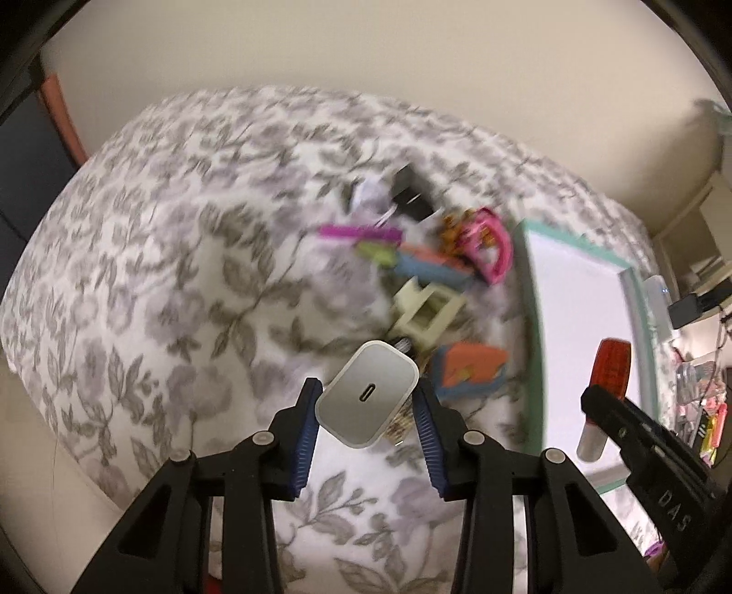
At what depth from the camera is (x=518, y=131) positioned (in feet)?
1.254

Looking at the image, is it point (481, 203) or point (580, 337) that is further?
point (481, 203)

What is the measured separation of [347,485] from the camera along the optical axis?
18.4 centimetres

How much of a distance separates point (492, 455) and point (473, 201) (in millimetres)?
314

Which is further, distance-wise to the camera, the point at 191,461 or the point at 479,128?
the point at 479,128

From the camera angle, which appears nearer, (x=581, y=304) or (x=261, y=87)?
(x=581, y=304)

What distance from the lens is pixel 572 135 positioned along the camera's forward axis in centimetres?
33.9

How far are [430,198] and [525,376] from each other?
19.9cm

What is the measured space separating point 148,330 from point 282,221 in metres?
0.176

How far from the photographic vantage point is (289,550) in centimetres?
15.5

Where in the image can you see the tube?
[611, 370]

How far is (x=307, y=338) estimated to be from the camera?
0.744 feet

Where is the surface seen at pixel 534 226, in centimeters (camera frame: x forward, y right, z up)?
(26.9, 19.4, 10.1)

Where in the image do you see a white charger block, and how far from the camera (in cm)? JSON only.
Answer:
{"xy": [368, 400], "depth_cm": 10.3}

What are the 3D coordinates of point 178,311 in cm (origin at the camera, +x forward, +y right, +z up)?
(22.3, -17.6, 0.3)

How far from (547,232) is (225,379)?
0.369 m

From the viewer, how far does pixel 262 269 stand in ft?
0.812

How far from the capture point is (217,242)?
10.05 inches

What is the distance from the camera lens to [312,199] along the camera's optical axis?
285mm
